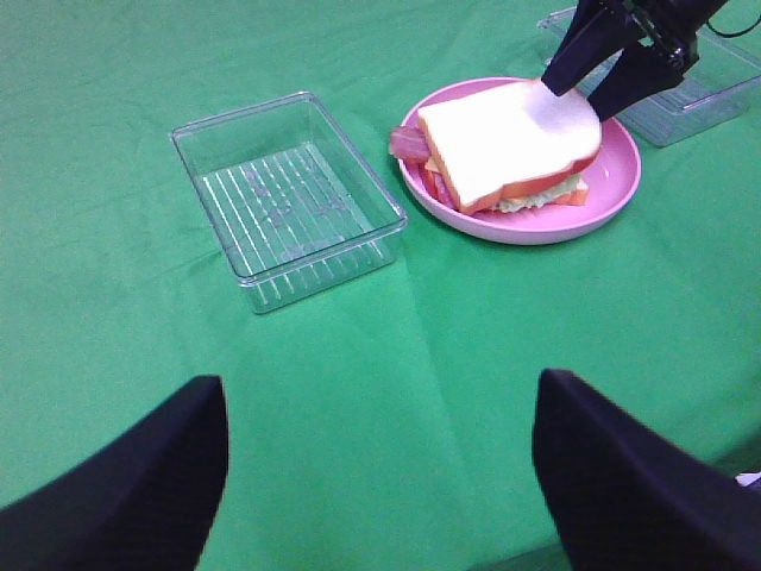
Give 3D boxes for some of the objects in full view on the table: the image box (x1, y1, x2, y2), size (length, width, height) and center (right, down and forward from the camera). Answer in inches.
clear plastic container: [171, 92, 407, 313], [7.5, 5.2, 1.9], [-3.0, -3.0, 19.0] in

